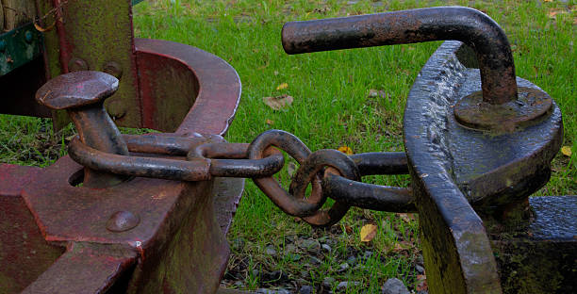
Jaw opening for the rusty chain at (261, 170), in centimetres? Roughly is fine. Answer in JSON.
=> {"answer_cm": 6}
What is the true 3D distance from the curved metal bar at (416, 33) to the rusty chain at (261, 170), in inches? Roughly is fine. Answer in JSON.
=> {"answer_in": 8}
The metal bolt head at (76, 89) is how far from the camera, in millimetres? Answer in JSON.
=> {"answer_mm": 864}
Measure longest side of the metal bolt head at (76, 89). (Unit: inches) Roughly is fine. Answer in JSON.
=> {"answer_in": 3}
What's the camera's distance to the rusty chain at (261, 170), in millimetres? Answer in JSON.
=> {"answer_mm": 883}
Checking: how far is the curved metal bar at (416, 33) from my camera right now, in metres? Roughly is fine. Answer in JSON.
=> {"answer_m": 0.80}
